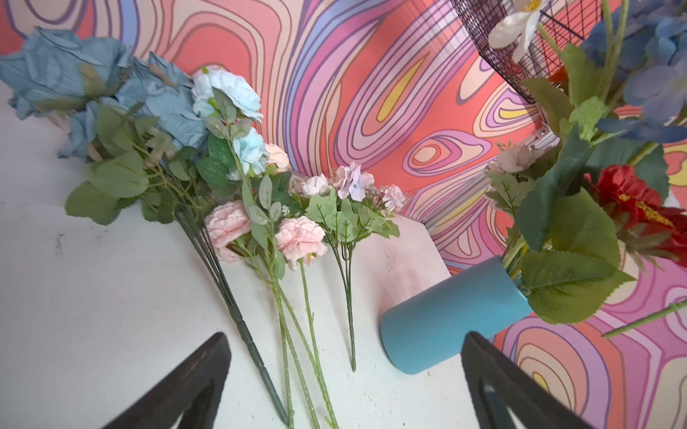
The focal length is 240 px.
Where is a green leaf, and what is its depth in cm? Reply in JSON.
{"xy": [118, 176], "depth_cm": 21.8}
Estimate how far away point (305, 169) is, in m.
0.562
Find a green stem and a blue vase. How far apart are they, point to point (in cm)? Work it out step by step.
Green stem: at (311, 316), depth ~ 32.8 cm
Blue vase: at (478, 301), depth ~ 30.5 cm
Difference across the image ~ 21.7 cm
Depth difference = 32.8 - 30.5 = 2.3 cm
Total distance = sqrt(difference across the image**2 + depth difference**2) = sqrt(21.7**2 + 2.3**2) = 21.8 cm
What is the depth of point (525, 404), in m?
0.062
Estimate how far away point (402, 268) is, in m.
0.574
